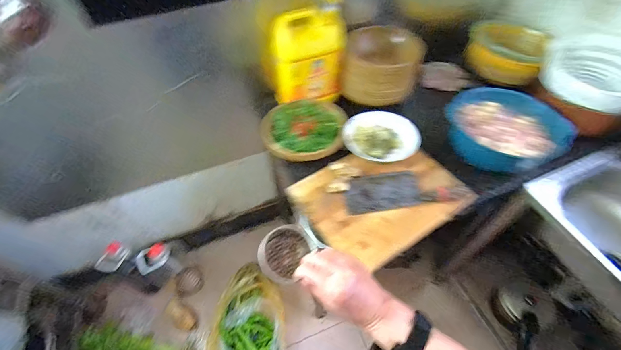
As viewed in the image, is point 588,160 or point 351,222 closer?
point 351,222

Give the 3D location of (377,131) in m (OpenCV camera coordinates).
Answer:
(0.182, -0.118, 0.790)

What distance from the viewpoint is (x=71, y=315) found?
3.295 feet

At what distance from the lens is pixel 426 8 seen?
1.035 metres

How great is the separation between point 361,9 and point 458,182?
2.401 ft

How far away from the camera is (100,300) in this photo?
41.83 inches

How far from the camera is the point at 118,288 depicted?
1096 mm

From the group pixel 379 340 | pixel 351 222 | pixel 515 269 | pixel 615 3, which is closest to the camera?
pixel 379 340

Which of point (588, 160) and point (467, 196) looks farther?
point (588, 160)

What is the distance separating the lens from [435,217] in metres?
0.659

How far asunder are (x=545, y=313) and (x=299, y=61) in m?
1.248

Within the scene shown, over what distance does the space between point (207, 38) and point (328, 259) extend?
2.749ft

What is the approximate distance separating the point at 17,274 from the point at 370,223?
3.555 feet

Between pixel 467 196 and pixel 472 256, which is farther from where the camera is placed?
pixel 472 256

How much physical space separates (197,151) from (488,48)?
1.133 m

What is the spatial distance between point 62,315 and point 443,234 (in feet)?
4.823

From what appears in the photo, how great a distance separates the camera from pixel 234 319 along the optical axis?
112.1cm

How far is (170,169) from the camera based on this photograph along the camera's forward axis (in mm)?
1138

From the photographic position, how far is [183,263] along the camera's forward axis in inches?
47.92

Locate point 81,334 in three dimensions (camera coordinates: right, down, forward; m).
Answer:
(-0.799, 0.557, 1.015)

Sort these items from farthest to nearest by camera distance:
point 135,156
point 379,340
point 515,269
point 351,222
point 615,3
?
point 515,269 > point 135,156 > point 615,3 > point 351,222 > point 379,340

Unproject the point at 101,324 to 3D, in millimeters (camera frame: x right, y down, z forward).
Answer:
(-756, 540, 1051)

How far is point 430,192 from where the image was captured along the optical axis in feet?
2.284
